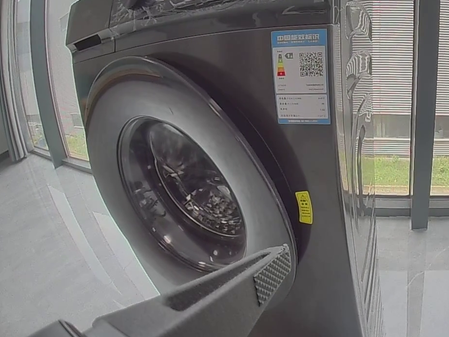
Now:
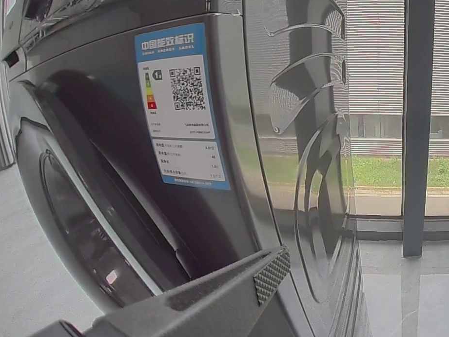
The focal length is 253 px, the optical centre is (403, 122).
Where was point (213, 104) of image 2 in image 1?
[327, 73]
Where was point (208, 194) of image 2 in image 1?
[312, 130]
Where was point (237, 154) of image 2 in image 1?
[336, 103]
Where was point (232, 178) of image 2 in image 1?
[331, 118]
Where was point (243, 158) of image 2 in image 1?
[338, 106]
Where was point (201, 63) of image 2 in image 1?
[323, 51]
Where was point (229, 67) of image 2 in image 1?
[337, 54]
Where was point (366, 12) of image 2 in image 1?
[382, 18]
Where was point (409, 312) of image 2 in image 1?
[417, 274]
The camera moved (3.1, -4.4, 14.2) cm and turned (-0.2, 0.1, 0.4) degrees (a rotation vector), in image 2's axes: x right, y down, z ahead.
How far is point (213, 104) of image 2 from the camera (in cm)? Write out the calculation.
Same point in image 1: (327, 73)
Lens distortion: too large to triangulate
Depth by eye ≈ 13.5 cm
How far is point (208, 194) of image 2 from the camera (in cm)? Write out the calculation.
Same point in image 1: (312, 130)
Lens distortion: too large to triangulate
Depth by eye ≈ 15.4 cm
